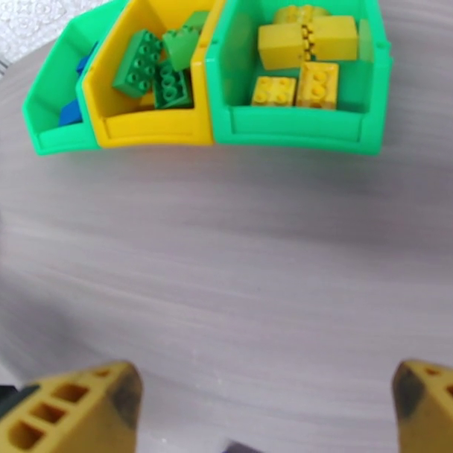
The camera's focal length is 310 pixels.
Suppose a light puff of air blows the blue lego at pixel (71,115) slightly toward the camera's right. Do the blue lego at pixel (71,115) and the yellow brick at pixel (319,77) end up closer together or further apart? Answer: closer together
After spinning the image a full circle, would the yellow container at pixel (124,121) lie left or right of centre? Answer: left
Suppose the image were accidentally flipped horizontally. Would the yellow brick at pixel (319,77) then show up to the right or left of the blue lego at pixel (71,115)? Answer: left
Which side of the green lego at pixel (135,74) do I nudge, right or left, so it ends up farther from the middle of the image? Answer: right
